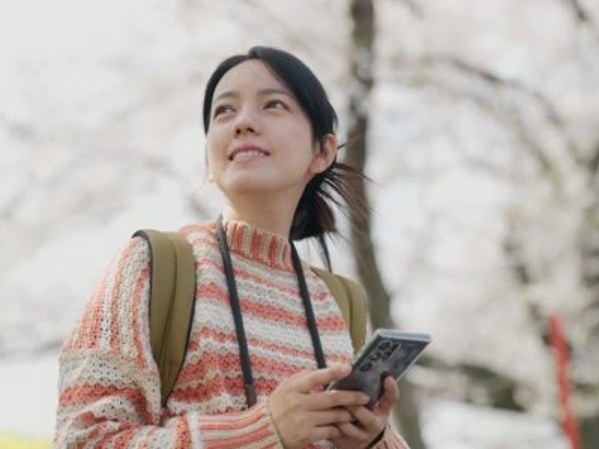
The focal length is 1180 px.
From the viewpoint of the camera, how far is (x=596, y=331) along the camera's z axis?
10.8m

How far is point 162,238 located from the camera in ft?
5.80

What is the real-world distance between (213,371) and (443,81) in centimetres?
926

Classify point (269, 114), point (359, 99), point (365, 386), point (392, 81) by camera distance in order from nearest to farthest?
point (365, 386) → point (269, 114) → point (359, 99) → point (392, 81)

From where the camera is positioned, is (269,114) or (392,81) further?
(392,81)

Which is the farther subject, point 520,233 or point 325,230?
point 520,233

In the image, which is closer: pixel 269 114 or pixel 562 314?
pixel 269 114

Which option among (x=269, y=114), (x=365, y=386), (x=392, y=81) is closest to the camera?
(x=365, y=386)

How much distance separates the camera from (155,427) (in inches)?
64.0

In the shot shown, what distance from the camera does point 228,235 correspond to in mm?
1923

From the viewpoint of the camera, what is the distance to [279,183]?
6.31ft

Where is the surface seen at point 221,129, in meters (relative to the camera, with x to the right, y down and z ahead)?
(-0.13, -0.16, 1.94)

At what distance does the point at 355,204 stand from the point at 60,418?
0.81m

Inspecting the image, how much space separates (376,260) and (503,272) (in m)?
5.83

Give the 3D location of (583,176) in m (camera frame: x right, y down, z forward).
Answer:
(2.62, -0.44, 10.78)

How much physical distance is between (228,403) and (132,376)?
151 mm

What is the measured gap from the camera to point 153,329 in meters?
1.71

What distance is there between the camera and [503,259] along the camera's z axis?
1169 cm

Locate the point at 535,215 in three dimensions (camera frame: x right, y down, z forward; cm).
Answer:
(221, -9, 1097)

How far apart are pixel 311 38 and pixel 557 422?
564cm

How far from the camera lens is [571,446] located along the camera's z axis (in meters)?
8.76

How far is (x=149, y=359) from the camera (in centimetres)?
166

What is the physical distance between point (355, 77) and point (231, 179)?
5.76 metres
